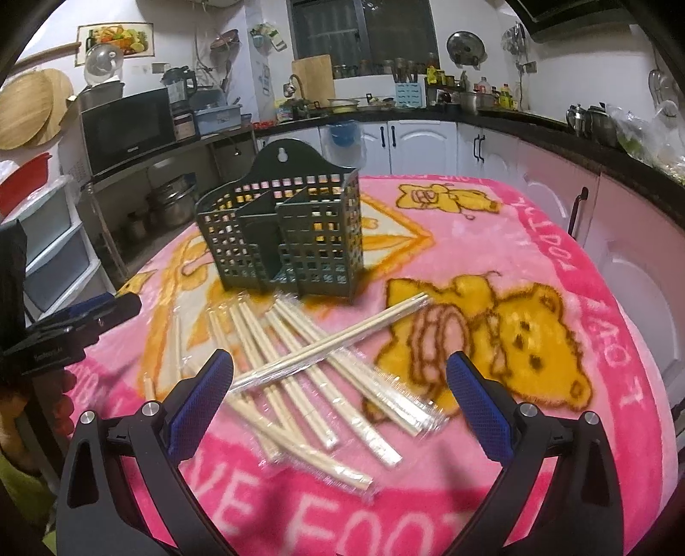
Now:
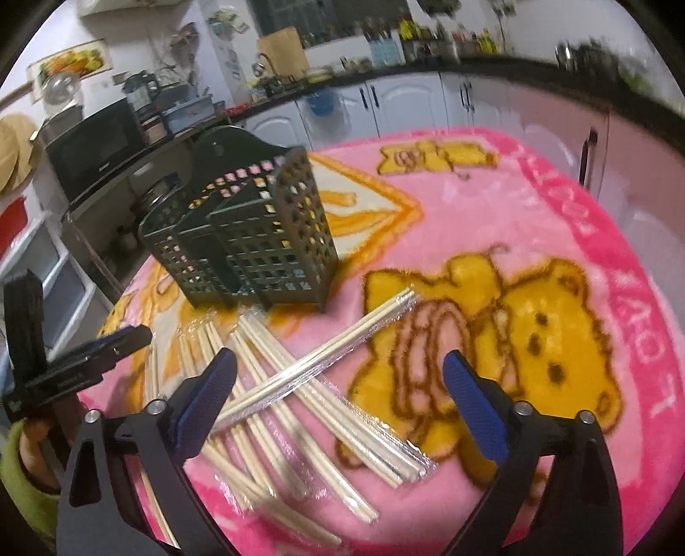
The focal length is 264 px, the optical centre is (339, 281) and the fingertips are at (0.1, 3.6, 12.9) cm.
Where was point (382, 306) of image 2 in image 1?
[401, 303]
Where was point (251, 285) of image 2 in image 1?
[292, 274]
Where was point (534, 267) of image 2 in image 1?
[521, 288]
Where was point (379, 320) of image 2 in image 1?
[399, 312]
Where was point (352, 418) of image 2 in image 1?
[378, 380]
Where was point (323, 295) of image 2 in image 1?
[352, 291]
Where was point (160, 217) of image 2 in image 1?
[212, 202]
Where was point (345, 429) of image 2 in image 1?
[371, 390]
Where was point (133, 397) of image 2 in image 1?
[150, 361]
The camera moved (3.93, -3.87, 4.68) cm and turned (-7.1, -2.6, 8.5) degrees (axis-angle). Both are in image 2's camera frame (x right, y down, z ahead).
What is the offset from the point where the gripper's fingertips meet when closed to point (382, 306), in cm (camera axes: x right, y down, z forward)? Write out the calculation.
In image 1: (401, 303)
Lens distortion: small
Corrected for the turn = (401, 303) rotated by (7.1, 2.6, -8.5) degrees = (414, 260)
Parallax in y = 260 - 306 = -46 px
Pixels from centre = 260 - 281 = -21 px
Depth = (focal length * move down - pixels from centre * move ahead) / parallax = (264 * (-3.87) - (-21) * 4.68) / (-46) = (-1021.68 - (-98.28)) / (-46) = -923.4 / (-46) = 20.1 cm
Right of the camera = (x - centre x) * depth / focal length = (382 - 339) * 20.1 / 264 = 3.3 cm
Down from the camera = (y - centre y) * depth / focal length = (306 - 281) * 20.1 / 264 = 1.9 cm
Offset = (right, down, depth) - fingertips = (3.3, 1.9, 20.1) - (0.1, 3.6, 12.9) = (3.2, -1.7, 7.2) cm
Between the fingers? no
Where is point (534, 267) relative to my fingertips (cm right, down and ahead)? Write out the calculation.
In image 1: (521, 288)
Lens distortion: significant, but it mostly cancels in the depth
Corrected for the turn = (521, 288) rotated by (7.1, 2.6, -8.5) degrees = (538, 226)
Parallax in y = 226 - 267 = -41 px
Pixels from centre = 226 - 281 = -55 px
Depth = (focal length * move down - pixels from centre * move ahead) / parallax = (264 * (-3.87) - (-55) * 4.68) / (-41) = (-1021.68 - (-257.4)) / (-41) = -764.28 / (-41) = 18.6 cm
Right of the camera ~ 17.3 cm
Down from the camera ~ -1.2 cm
Offset = (right, down, depth) - fingertips = (17.3, -1.2, 18.6) - (0.1, 3.6, 12.9) = (17.2, -4.8, 5.7) cm
Between the fingers? no
